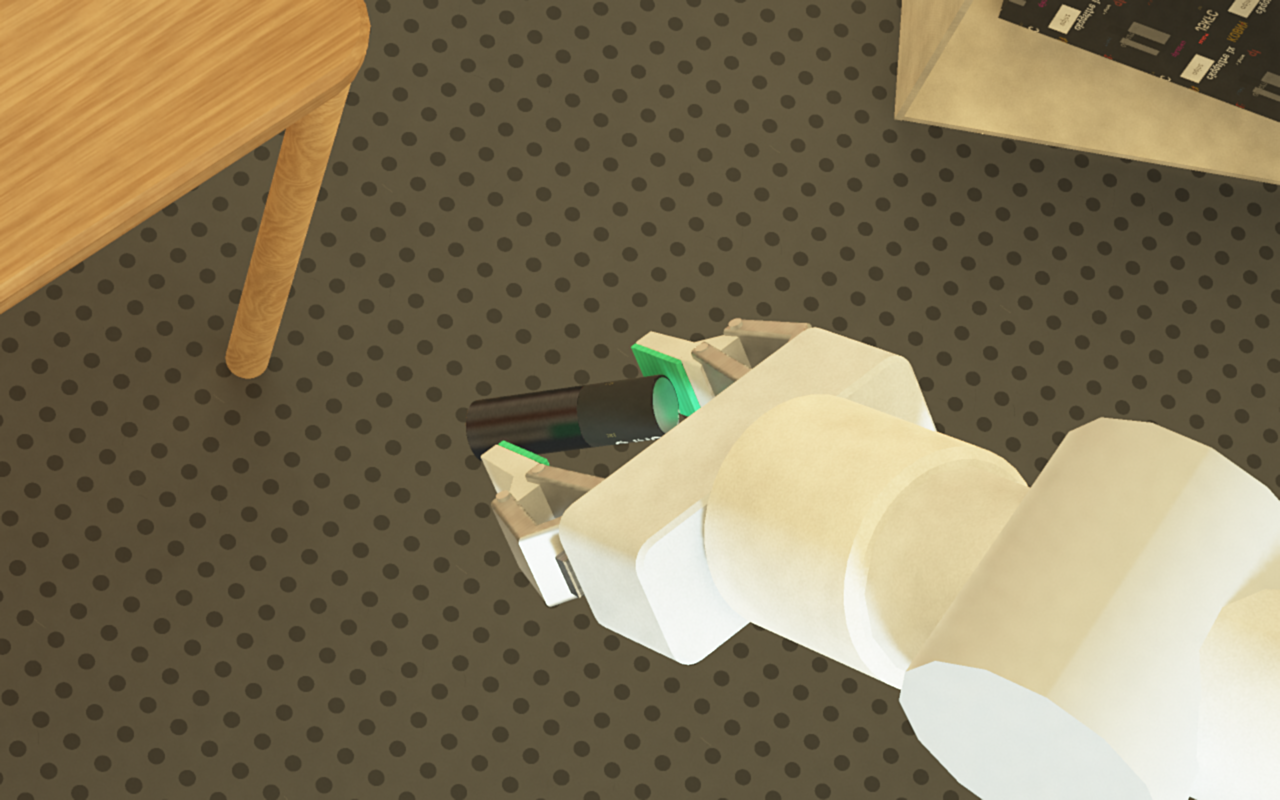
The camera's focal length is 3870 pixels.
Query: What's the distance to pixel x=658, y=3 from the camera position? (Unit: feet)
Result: 8.8
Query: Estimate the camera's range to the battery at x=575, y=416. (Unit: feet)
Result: 4.2
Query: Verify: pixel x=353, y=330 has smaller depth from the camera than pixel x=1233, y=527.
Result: No
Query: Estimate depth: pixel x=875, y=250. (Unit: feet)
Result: 8.7
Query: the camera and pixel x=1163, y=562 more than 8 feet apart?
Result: No
